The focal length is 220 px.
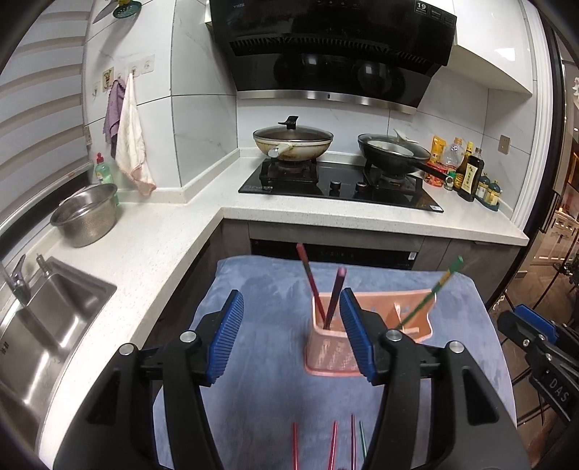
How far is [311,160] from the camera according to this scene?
881 millimetres

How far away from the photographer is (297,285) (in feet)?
1.577

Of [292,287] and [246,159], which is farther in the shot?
[246,159]

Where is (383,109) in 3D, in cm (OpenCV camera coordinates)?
(46.9, -63.4, 92.3)

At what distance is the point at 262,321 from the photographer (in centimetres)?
40.1

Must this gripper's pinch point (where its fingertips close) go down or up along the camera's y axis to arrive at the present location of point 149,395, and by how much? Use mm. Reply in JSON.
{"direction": "down", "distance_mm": 26}

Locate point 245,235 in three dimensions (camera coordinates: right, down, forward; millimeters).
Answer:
(-148, 3, 723)

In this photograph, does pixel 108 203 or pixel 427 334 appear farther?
pixel 108 203

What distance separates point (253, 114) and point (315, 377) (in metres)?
1.140

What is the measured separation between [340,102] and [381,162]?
0.422 meters

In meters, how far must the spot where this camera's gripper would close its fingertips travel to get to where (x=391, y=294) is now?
0.213

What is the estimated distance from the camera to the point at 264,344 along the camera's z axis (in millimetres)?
362

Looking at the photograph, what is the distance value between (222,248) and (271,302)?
0.359m

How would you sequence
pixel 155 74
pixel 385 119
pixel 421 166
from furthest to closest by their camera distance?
1. pixel 385 119
2. pixel 421 166
3. pixel 155 74

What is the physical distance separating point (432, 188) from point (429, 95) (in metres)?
0.515

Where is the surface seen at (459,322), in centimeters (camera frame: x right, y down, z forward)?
(38.4, 20.1, 36.9)

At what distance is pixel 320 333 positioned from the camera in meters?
0.235

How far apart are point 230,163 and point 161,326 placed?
828 mm

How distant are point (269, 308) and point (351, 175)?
72.2cm

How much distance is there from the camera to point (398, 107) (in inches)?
33.61

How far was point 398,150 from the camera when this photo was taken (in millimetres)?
823

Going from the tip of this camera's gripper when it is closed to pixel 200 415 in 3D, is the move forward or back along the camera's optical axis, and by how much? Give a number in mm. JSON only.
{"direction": "back", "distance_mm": 88}

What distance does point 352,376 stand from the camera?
30.6 centimetres

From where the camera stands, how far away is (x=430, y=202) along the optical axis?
0.732m

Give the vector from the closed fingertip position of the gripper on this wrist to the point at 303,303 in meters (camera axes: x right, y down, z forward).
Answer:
(0.027, 0.106, 0.309)

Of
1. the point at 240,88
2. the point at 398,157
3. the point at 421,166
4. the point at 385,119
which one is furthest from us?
the point at 385,119

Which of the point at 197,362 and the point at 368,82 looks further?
the point at 368,82
